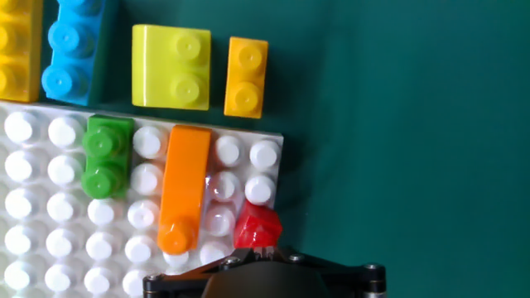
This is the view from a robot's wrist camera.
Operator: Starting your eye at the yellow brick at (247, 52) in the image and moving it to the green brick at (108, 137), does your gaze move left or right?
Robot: left
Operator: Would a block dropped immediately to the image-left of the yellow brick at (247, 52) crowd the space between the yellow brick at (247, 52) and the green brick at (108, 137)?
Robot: yes
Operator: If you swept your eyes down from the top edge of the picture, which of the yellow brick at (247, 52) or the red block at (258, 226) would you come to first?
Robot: the yellow brick
